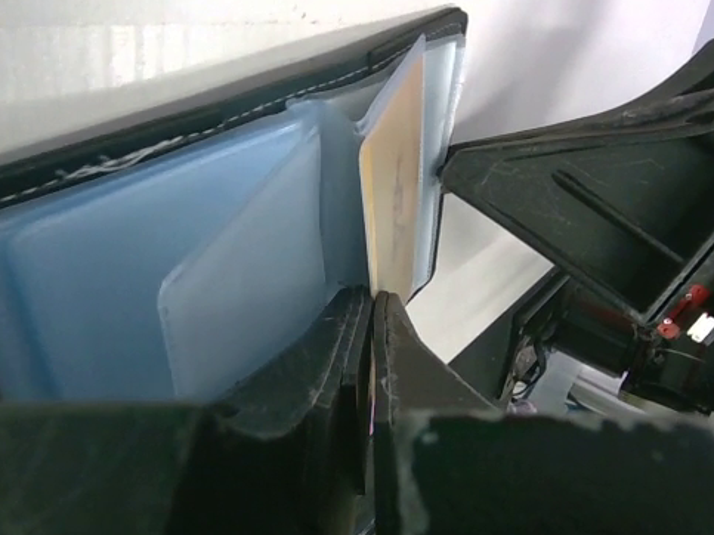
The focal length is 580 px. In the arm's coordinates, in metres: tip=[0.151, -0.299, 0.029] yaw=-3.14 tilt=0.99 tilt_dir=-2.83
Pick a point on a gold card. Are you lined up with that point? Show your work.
Gold card: at (389, 155)
Going straight down, the gripper lands at: (330, 276)
Error right in the picture ≈ 0.020 m
Error up in the picture ≈ 0.030 m
Picture right, in the arm's axes = (cos(yaw), sin(yaw)) = (cos(-3.14), sin(-3.14)) = (-1.000, -0.002)
Picture up, in the arm's axes = (-sin(yaw), cos(yaw)) = (0.002, -1.000)
Move = error right * picture right + error up * picture up = 0.020 * (-1.000, -0.002) + 0.030 * (0.002, -1.000) = (-0.020, -0.030) m
Target = tip + move = (0.151, -0.299) + (-0.020, -0.030) = (0.131, -0.329) m
Length of the move = sqrt((-0.020)^2 + (-0.030)^2) = 0.036 m
Lined up (within 0.02 m)? 0.036 >= 0.02, so no
